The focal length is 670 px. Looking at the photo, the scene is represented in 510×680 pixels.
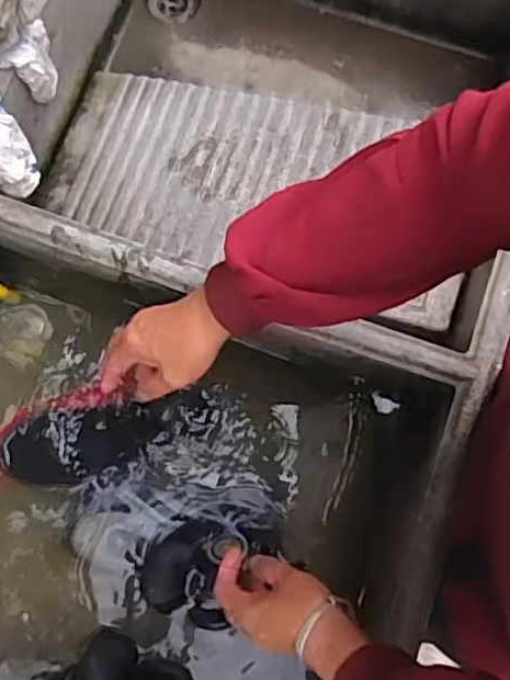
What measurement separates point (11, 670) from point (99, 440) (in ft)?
0.737

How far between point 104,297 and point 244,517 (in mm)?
254

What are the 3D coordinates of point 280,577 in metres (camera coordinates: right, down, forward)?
(0.018, 0.189, 0.529)

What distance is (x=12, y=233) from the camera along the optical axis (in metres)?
0.606

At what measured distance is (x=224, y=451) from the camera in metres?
0.644

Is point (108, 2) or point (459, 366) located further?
point (108, 2)

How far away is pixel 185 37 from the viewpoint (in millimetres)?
860

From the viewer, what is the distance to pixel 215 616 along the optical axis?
59.8 centimetres

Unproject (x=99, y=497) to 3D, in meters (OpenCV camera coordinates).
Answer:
(-0.149, 0.151, 0.620)

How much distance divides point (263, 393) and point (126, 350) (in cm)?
16.6

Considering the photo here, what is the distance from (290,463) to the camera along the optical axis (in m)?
0.647

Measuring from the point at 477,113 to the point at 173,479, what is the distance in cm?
40.2

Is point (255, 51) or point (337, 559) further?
point (255, 51)

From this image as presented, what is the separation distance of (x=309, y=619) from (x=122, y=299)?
340mm

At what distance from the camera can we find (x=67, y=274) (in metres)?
0.649

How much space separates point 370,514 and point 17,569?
1.170 ft

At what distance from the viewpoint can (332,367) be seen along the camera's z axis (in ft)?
2.167

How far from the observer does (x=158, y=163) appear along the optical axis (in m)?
0.752

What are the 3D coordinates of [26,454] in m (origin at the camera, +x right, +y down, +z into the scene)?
(-0.219, 0.110, 0.618)

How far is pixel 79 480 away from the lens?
61.5 cm

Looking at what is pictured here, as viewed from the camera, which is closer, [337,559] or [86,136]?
[337,559]
